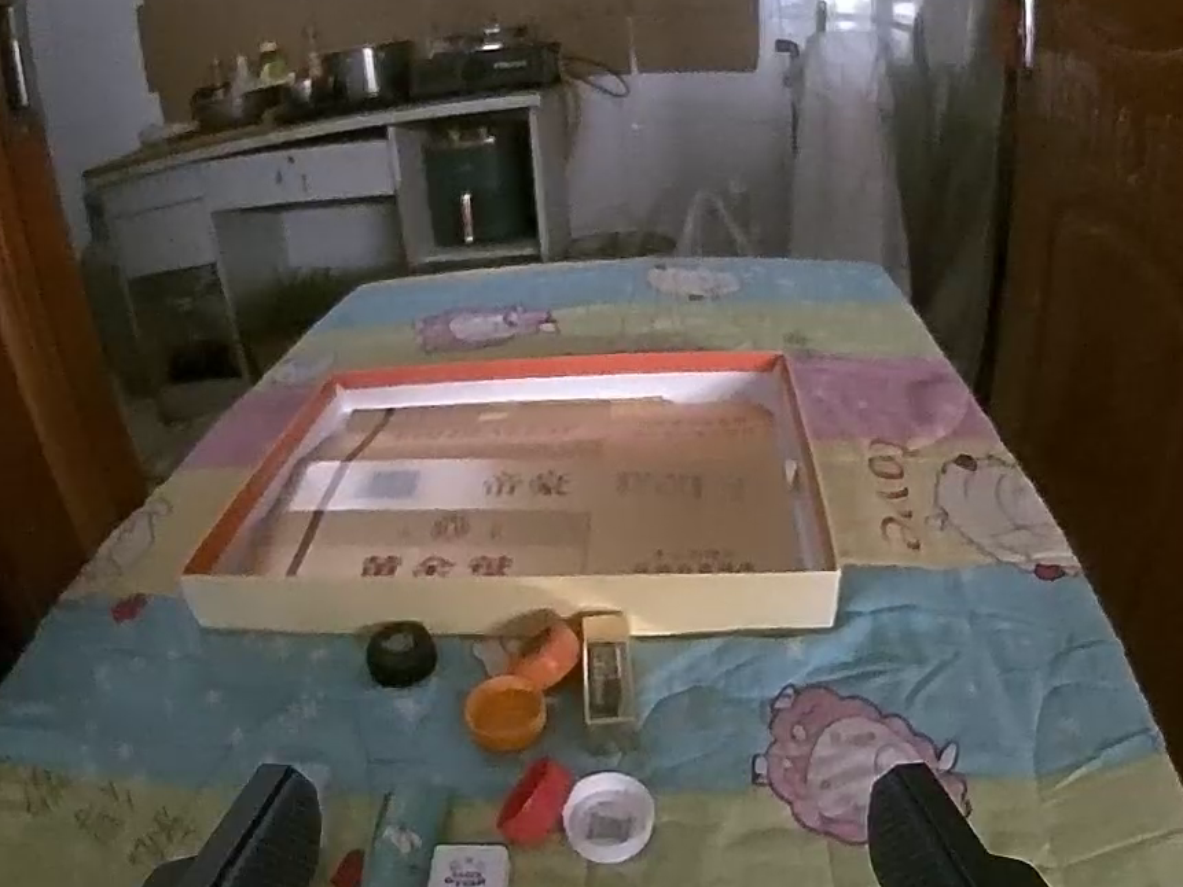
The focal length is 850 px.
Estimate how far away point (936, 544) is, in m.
0.40
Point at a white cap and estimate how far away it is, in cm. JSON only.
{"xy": [603, 812], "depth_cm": 27.7}
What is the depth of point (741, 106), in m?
2.02
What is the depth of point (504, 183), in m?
1.82
